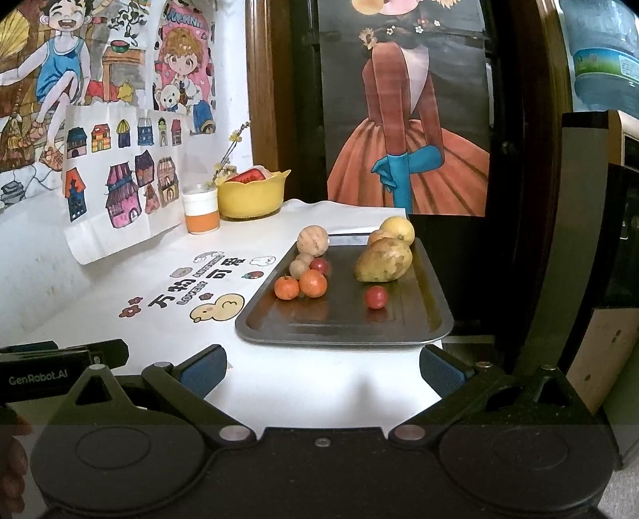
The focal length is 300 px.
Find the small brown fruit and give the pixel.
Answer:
[300, 268]

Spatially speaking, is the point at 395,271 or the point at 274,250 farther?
the point at 274,250

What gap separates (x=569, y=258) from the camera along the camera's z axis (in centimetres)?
60.1

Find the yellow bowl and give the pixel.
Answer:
(253, 196)

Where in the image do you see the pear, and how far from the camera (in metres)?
(384, 262), 0.341 metres

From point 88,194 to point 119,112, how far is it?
0.159 m

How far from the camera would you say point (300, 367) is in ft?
0.775

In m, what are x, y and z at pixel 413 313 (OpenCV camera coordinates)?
(0.091, 0.040, 0.291)

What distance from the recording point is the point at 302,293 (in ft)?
1.155

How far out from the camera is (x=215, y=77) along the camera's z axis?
0.663 metres

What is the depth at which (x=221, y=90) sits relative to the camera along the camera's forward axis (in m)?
0.706

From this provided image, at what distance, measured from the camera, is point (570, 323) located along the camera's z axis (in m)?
0.584

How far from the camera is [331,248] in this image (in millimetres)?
493

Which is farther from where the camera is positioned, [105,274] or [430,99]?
[430,99]

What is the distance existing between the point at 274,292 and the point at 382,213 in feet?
1.488

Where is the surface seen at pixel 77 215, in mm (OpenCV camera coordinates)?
(-384, -92, 342)

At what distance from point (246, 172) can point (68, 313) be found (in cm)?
50.8

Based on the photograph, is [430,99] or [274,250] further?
[430,99]

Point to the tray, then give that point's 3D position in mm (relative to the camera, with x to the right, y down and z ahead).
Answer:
(433, 319), at (105, 43, 269)

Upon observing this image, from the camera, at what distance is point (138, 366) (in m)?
0.232

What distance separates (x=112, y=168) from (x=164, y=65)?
0.941 feet

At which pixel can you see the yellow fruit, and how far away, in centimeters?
(397, 228), 43.0 centimeters
